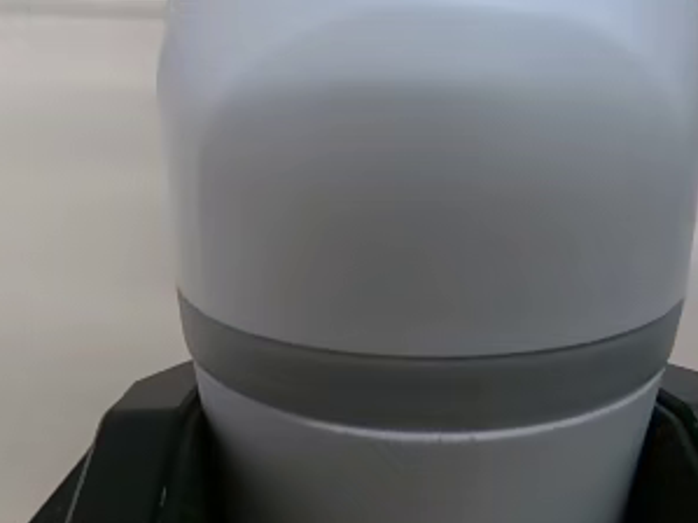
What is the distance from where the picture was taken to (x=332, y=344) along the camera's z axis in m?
0.065

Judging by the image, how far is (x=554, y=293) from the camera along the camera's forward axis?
64mm

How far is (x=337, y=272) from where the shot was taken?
0.063m

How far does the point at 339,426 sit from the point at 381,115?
2.3 cm

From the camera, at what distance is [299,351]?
66 mm

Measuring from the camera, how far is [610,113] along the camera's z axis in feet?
0.206

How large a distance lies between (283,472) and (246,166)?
2.4 cm

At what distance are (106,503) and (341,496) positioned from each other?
0.058 ft

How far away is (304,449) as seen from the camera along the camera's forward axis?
0.226 ft

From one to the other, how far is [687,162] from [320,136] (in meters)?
0.027

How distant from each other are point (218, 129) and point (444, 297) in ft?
0.064

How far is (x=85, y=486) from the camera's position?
68 mm

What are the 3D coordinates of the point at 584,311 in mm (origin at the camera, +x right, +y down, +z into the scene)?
(17, 4, 65)

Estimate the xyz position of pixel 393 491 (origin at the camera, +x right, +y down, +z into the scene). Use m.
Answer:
(0.003, 0.017, 0.069)

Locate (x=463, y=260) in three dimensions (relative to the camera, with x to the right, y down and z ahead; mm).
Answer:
(8, 0, 62)

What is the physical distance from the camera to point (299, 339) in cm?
6.5

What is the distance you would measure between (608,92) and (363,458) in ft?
0.102

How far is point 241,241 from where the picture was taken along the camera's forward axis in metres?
0.065
